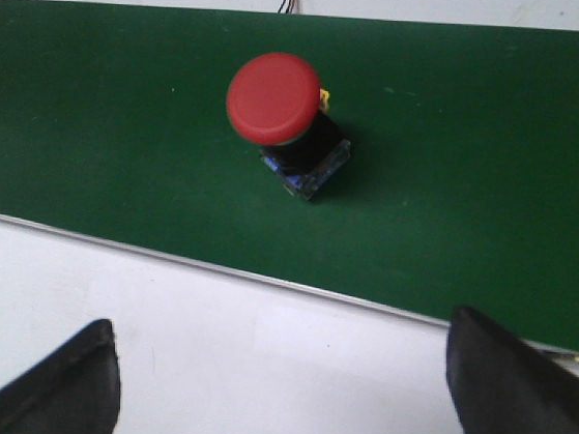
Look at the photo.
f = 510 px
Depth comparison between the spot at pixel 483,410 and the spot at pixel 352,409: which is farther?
The spot at pixel 352,409.

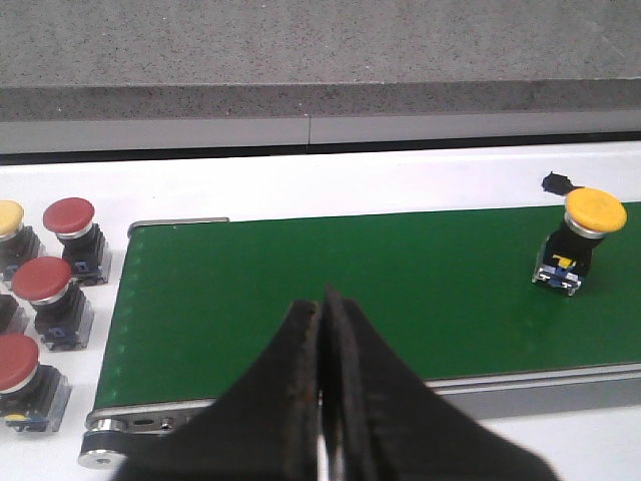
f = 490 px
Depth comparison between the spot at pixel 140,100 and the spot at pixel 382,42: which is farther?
The spot at pixel 382,42.

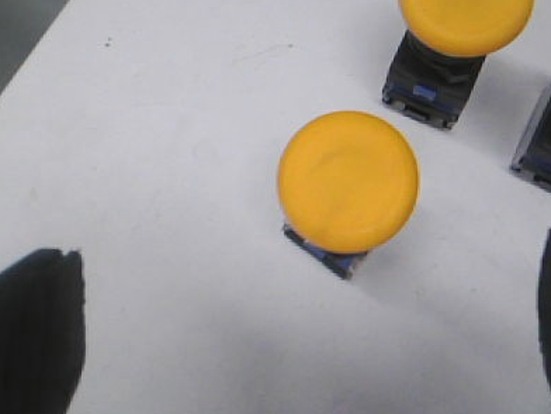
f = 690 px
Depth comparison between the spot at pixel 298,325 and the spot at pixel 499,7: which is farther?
The spot at pixel 298,325.

